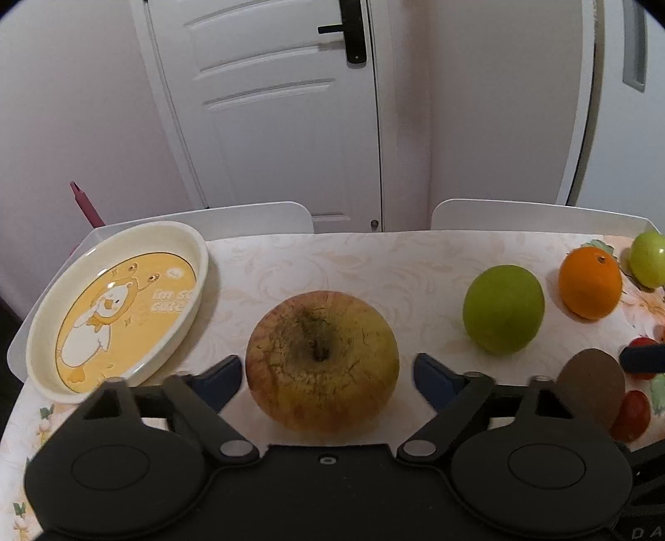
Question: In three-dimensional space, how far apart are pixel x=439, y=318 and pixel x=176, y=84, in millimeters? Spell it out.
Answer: One thousand two hundred twenty millimetres.

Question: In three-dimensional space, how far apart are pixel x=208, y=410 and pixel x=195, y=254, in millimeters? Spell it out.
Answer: One hundred ninety-eight millimetres.

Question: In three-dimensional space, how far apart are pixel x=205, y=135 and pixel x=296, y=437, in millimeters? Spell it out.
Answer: One thousand two hundred two millimetres.

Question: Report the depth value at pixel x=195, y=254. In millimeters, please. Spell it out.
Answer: Two hundred forty-six millimetres.

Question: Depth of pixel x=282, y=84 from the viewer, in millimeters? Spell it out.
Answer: Eight hundred ninety millimetres.

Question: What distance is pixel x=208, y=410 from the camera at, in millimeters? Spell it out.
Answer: Seventy-five millimetres.

